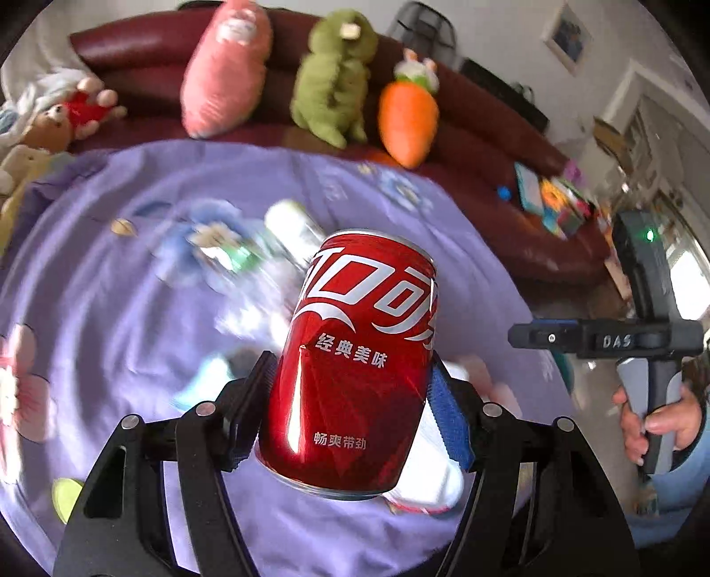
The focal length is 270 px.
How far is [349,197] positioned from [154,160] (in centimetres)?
36.1

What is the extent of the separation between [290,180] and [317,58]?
0.561 m

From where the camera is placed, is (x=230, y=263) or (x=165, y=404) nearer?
(x=165, y=404)

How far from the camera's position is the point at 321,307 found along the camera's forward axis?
9.7 cm

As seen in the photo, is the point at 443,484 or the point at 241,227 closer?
the point at 443,484

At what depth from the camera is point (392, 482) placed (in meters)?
0.080

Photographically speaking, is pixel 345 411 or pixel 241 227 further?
pixel 241 227

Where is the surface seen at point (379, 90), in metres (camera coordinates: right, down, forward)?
(0.124, -0.752, 0.826)

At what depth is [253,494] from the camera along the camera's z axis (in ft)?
0.519

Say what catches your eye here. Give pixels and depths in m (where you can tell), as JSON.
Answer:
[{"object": "dark red sofa", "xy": [488, 141], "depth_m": 1.107}, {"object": "red cola can", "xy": [355, 355], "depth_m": 0.089}, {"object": "purple flowered cloth", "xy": [111, 310]}]

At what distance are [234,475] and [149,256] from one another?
0.250 metres

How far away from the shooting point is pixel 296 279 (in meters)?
0.266

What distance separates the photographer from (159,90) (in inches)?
22.82

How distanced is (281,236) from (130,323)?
0.195m

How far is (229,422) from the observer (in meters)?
0.067

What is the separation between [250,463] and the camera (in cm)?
17.4

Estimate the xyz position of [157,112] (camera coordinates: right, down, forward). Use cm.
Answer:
(-65.7, -61.2, 62.0)

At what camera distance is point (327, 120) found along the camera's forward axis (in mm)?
694
